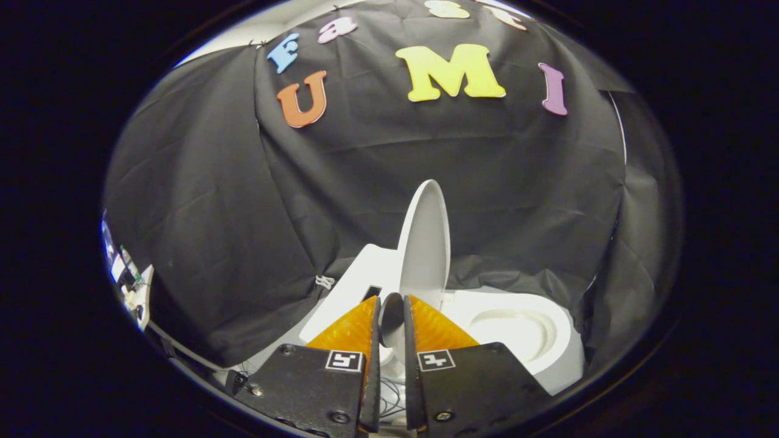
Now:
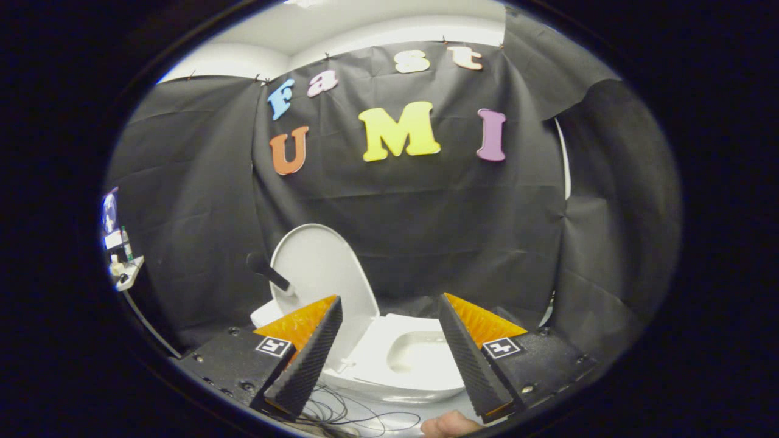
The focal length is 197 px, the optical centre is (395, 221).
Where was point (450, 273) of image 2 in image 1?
[507, 232]
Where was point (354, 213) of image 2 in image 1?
[398, 164]
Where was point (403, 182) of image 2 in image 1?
[460, 126]
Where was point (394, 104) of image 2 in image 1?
[440, 44]
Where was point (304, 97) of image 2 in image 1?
[315, 45]
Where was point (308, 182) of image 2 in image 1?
[333, 131]
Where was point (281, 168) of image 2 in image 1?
[296, 120]
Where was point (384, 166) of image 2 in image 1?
[437, 108]
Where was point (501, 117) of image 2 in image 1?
[560, 74]
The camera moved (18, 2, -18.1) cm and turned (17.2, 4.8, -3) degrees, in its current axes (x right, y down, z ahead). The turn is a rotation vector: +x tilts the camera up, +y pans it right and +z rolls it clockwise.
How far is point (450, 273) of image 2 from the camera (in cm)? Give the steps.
In image 1: (507, 232)
Lens distortion: too large to triangulate
Depth by eye: about 108.1 cm
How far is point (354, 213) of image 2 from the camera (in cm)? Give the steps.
In image 1: (398, 164)
Lens distortion: too large to triangulate
Depth by eye: about 110.3 cm
